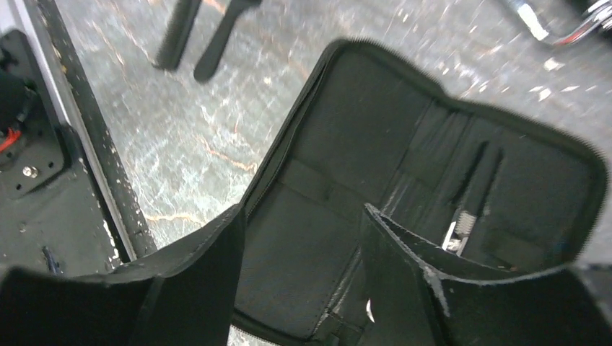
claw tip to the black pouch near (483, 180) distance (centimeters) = 14.4
